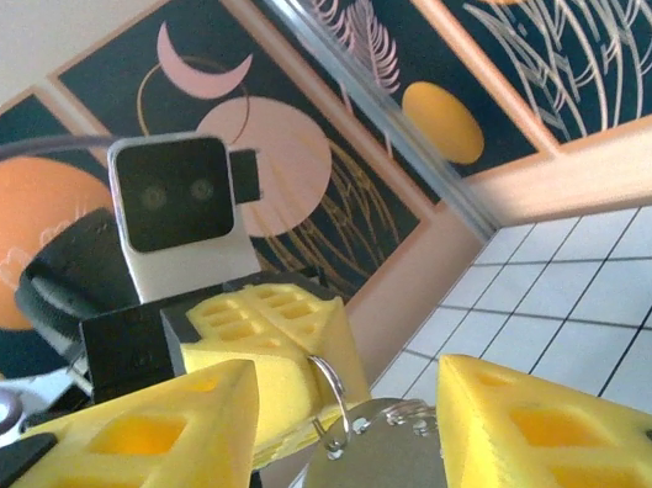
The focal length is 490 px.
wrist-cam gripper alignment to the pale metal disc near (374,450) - 1 centimeter to the right, then 3 centimeters down.
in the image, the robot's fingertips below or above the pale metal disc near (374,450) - Above.
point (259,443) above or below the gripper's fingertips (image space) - Below.
